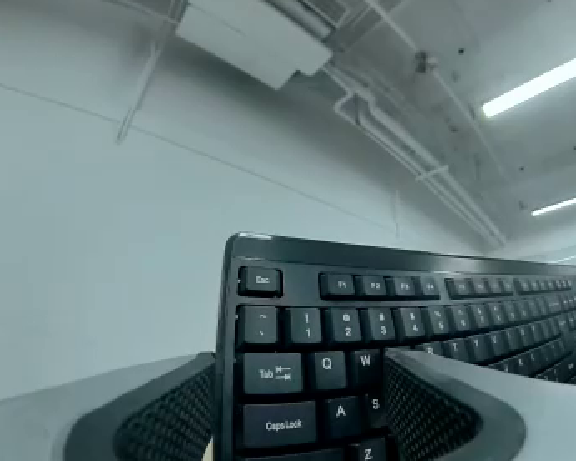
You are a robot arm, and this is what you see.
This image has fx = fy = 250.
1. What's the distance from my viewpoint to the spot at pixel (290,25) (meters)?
1.252 m
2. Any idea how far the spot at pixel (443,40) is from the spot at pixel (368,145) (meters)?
1.254 m
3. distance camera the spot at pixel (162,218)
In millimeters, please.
888 mm
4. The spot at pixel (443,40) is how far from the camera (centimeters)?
170.5 cm
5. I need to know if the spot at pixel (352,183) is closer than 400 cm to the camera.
yes
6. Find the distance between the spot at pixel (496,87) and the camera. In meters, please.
1.928 m
